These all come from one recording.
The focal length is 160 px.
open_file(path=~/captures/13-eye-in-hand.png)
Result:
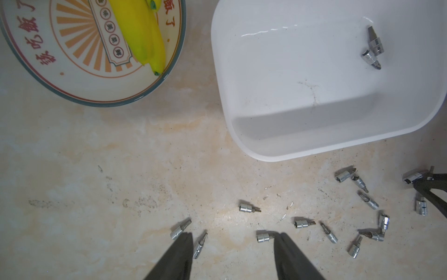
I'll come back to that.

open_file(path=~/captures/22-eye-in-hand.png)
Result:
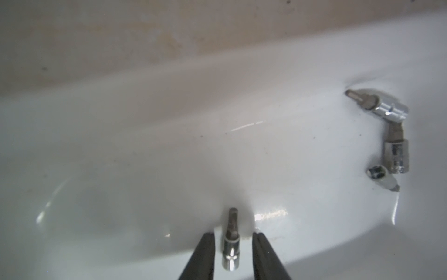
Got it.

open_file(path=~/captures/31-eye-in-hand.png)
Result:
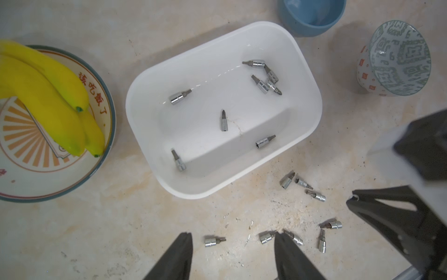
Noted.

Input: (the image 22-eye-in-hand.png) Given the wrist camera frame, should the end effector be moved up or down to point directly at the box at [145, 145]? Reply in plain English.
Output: Move the hand up.
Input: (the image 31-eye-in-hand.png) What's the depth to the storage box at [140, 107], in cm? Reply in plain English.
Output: About 21.0cm.
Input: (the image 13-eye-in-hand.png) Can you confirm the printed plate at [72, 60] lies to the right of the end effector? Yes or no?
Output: No
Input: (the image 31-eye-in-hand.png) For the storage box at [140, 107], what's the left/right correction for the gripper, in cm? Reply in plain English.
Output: Probably 11.7cm left.
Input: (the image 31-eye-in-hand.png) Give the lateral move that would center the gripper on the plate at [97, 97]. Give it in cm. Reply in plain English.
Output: Close to 19.3cm left.
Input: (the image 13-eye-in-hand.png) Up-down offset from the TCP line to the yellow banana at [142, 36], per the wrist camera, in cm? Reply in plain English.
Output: Just 10.7cm up.
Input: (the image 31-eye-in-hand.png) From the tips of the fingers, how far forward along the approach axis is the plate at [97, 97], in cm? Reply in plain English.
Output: Close to 17.4cm.
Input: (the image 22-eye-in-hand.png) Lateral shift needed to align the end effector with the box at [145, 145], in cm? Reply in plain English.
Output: Looks like 3.9cm left.
